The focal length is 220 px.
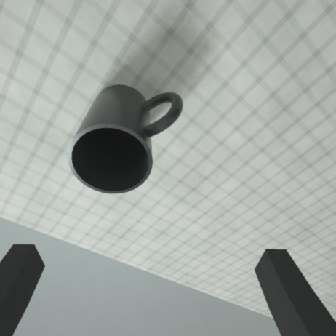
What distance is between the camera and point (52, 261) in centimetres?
156.0

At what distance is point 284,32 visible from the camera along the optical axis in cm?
22.0

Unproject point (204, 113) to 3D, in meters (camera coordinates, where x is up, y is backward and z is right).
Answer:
(0.065, -0.261, 0.043)

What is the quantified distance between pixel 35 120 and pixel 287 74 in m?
0.288

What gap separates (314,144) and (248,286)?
0.383 metres

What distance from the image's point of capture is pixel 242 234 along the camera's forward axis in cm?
40.6

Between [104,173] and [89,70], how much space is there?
0.110 meters

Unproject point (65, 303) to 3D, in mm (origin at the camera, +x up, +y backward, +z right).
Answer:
(-1254, -1952, -952)

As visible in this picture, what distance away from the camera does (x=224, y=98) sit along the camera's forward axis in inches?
9.95

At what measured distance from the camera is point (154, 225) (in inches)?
14.57

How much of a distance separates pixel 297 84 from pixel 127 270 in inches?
70.30

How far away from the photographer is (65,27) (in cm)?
19.7

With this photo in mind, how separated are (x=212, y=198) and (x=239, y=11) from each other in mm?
237

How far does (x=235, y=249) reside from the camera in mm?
433

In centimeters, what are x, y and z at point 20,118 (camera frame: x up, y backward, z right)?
(5.7, -24.2, -17.1)

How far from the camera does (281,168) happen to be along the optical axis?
1.055 feet

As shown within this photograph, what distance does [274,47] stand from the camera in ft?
0.744

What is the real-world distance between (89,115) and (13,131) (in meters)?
0.144
